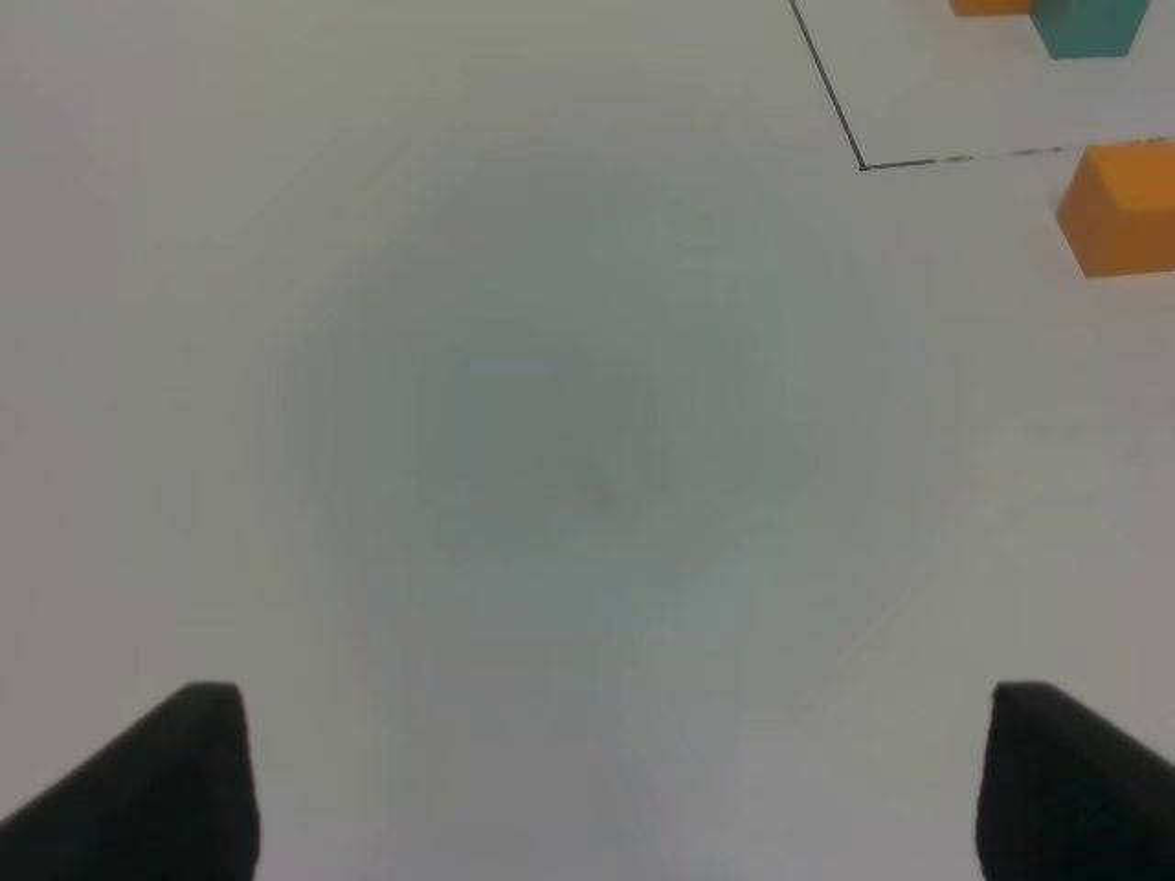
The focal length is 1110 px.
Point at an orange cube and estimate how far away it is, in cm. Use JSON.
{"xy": [1124, 208], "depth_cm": 46.1}
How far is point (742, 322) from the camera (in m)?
0.469
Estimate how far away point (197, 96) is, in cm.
55.3
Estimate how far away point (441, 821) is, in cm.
34.7
